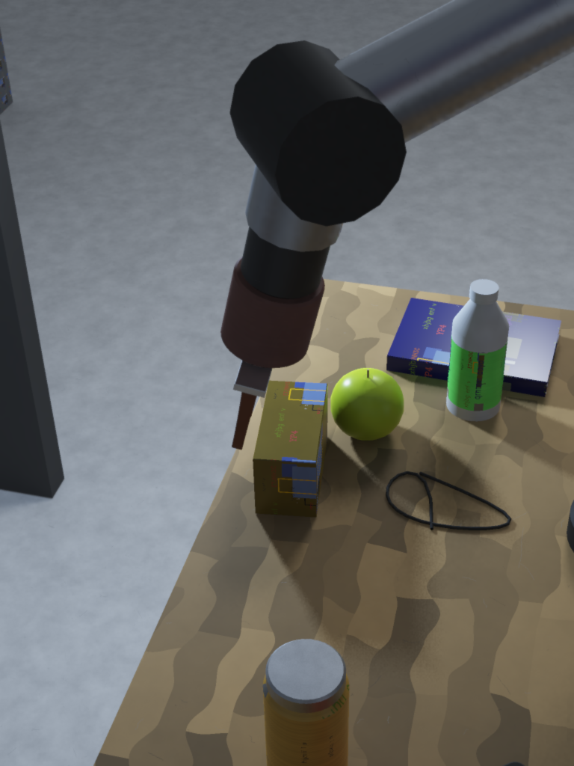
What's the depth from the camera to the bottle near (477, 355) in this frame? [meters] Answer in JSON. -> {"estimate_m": 1.29}
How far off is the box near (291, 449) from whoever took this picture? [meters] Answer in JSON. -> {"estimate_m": 1.20}
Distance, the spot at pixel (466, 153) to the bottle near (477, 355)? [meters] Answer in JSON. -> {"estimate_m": 2.73}
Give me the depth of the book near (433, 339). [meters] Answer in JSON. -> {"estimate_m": 1.43}
